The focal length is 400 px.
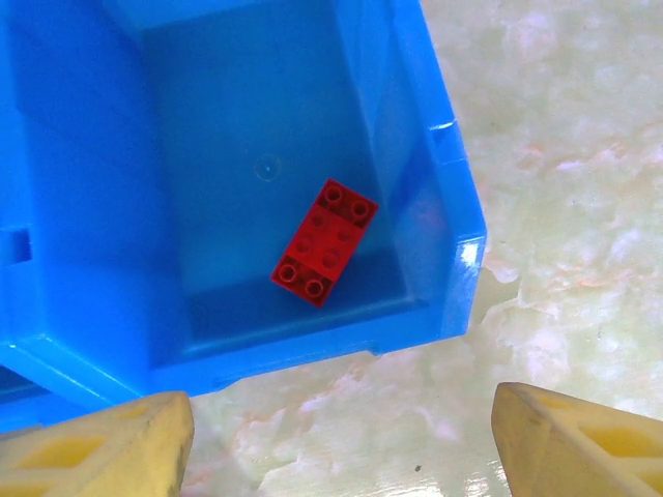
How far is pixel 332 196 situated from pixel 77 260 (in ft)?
0.405

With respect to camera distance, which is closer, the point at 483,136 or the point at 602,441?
the point at 602,441

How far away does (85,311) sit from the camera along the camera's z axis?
5.73 inches

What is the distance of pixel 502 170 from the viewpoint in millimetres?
241

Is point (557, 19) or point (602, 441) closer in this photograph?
point (602, 441)

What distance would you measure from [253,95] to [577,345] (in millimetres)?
242

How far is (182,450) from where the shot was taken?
0.090m

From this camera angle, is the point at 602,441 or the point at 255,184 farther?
the point at 255,184

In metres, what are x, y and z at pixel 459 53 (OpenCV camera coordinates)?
(0.078, -0.123, 0.251)

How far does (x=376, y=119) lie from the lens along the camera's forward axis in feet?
0.688

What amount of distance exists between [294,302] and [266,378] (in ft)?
0.151

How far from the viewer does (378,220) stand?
0.236m

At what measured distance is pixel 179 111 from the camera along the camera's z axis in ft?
0.823

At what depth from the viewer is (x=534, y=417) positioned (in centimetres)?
7.5

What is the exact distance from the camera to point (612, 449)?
0.230ft

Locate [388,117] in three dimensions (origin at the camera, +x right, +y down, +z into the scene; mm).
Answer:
(24, -58, 177)

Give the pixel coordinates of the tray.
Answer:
[440, 207]

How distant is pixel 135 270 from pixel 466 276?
0.146 meters
